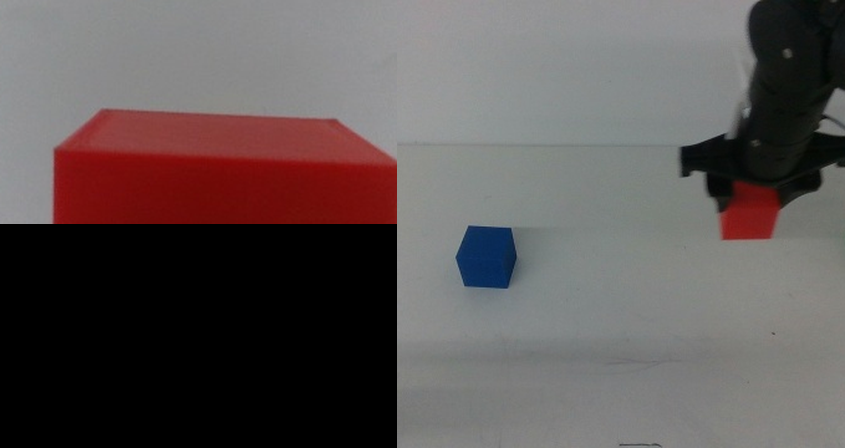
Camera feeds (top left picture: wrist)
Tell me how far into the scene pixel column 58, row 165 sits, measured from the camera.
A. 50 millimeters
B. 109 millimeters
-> B
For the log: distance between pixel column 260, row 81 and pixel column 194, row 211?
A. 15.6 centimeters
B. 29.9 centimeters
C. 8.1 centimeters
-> A
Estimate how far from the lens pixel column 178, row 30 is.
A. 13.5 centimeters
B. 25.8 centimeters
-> B
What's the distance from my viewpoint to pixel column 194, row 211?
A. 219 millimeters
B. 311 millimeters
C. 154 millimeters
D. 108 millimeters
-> D
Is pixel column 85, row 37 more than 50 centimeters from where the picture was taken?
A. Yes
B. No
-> B
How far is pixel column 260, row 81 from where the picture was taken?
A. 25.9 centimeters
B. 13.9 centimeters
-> A
